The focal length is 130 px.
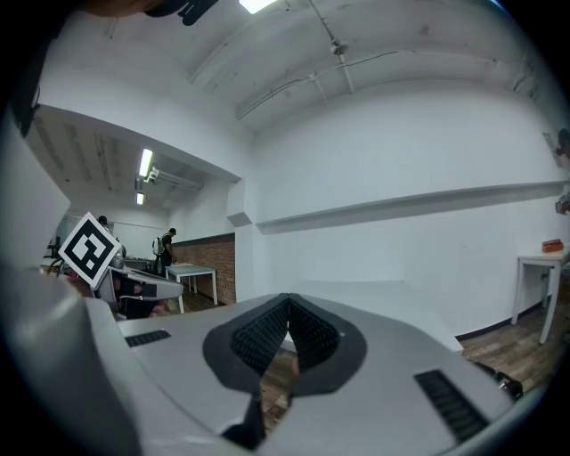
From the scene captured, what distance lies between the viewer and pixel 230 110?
1600mm

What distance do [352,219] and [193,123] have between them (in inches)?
83.59

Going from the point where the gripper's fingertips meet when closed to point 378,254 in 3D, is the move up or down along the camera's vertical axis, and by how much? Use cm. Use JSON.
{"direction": "down", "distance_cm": 18.4}

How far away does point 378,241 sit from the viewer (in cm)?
111.7

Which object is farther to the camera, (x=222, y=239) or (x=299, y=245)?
(x=222, y=239)

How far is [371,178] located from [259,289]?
1820mm

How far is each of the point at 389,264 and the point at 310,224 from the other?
90.4 centimetres

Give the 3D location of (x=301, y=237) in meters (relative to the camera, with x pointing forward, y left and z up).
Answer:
(1.557, -0.163, -0.099)

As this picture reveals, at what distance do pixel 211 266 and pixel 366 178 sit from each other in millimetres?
3091

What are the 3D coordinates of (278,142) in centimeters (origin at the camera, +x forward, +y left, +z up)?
(174.7, 13.4, 124.6)

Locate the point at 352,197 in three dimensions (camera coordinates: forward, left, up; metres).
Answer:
(1.160, -0.600, 0.294)

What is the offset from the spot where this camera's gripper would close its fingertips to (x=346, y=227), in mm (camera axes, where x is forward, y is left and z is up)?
(1190, -599, 67)

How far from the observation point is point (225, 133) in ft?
5.113

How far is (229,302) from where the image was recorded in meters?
2.208

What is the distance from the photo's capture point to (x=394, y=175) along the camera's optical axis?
959 millimetres

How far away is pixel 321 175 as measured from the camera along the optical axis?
135.0 cm

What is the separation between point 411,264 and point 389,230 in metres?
0.369

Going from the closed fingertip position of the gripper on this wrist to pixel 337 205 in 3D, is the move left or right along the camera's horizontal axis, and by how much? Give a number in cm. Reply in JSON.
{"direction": "right", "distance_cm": 48.7}

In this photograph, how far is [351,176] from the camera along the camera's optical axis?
3.869 ft

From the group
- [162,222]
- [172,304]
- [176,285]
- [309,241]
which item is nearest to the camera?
[176,285]

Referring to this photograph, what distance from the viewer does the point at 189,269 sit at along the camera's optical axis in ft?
7.833

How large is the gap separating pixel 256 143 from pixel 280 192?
115.9 centimetres

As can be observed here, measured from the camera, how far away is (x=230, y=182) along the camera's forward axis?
1.881m

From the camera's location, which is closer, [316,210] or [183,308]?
[316,210]

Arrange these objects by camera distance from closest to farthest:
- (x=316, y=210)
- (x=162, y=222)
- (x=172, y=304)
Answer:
(x=316, y=210)
(x=172, y=304)
(x=162, y=222)

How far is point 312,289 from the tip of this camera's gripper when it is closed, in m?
1.464

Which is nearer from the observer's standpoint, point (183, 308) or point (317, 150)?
point (317, 150)
